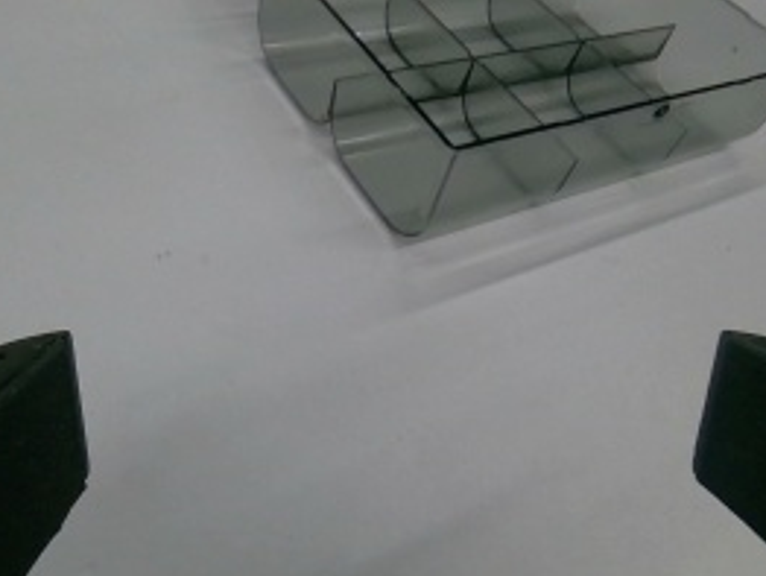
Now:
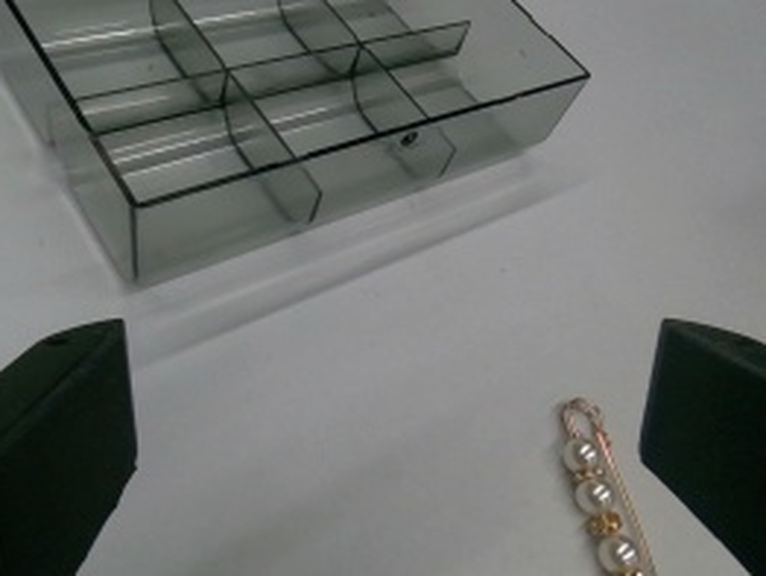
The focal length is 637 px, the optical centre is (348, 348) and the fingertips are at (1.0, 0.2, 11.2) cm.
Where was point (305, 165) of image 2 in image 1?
[574, 127]
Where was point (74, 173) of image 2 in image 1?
[346, 144]
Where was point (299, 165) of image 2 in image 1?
[573, 126]
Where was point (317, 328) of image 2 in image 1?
[566, 288]
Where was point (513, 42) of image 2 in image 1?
[723, 39]
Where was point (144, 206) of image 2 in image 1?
[463, 148]
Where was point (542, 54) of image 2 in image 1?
[757, 47]
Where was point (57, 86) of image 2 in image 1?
[365, 56]
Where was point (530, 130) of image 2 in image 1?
[745, 119]
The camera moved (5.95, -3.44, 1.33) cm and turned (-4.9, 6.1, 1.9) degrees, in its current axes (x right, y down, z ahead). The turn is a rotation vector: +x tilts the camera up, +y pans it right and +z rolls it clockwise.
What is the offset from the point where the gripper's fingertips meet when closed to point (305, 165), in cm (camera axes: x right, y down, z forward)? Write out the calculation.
Same point in image 1: (574, 127)
Lens distortion: small
Corrected for the turn = (574, 127) rotated by (4.9, -6.1, -1.9) degrees = (498, 66)
Disparity in x = 498 - 305 = 193 px
Pixels from centre = 498 - 348 = 150 px
Depth = (focal length × move right - pixels from centre × move ahead) / disparity = (637 × 5.95 - 150 × 1.33) / 193 = (3790.15 - 199.5) / 193 = 3590.65 / 193 = 18.6 cm
Right of the camera = (x - centre x) × depth / focal length = (305 - 348) × 18.6 / 637 = -1.3 cm
Down from the camera = (y - centre y) × depth / focal length = (165 - 348) × 18.6 / 637 = -5.3 cm
Offset = (right, down, depth) - fingertips = (-1.3, -5.3, 18.6) - (1.0, 0.2, 11.2) = (-2.3, -5.5, 7.4) cm
Would the fingertips close on that exact spot? no
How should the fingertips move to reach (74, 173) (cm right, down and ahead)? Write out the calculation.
Same point in image 1: (346, 144)
Lens distortion: small
Corrected for the turn = (346, 144) rotated by (4.9, -6.1, -1.9) degrees = (269, 82)
Disparity in x = 269 - 74 = 195 px
Pixels from centre = 269 - 348 = -79 px
Depth = (focal length × move right - pixels from centre × move ahead) / disparity = (637 × 5.95 - (-79) × 1.33) / 195 = (3790.15 - (-105.07)) / 195 = 3895.22 / 195 = 20.0 cm
Right of the camera = (x - centre x) × depth / focal length = (74 - 348) × 20.0 / 637 = -8.6 cm
Down from the camera = (y - centre y) × depth / focal length = (173 - 348) × 20.0 / 637 = -5.5 cm
Offset = (right, down, depth) - fingertips = (-8.6, -5.5, 20.0) - (1.0, 0.2, 11.2) = (-9.6, -5.7, 8.8) cm
Would the fingertips close on that exact spot? no
